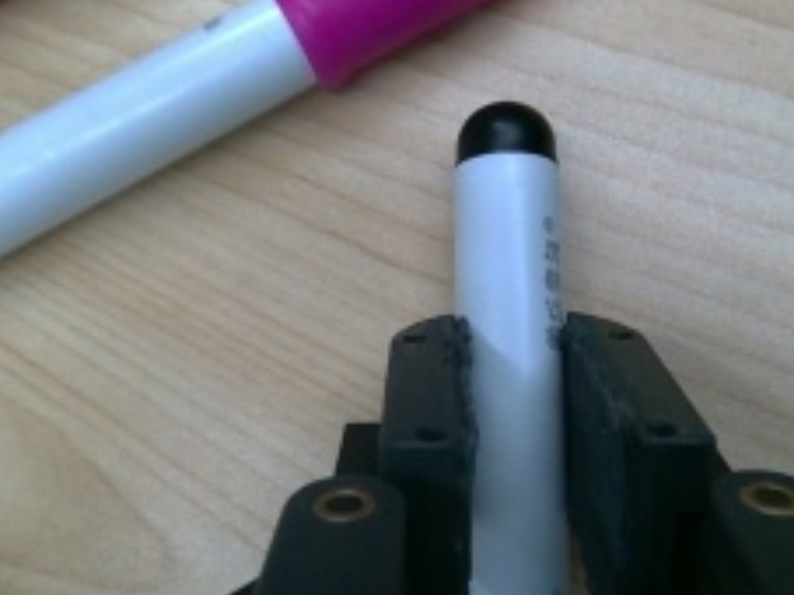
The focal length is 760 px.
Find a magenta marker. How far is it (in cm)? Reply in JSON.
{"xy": [341, 8], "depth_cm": 10.9}
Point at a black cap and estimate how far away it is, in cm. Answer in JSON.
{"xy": [505, 127], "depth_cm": 8.9}
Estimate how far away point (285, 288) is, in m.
0.12
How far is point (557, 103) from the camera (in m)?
0.12
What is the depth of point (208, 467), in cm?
11.3
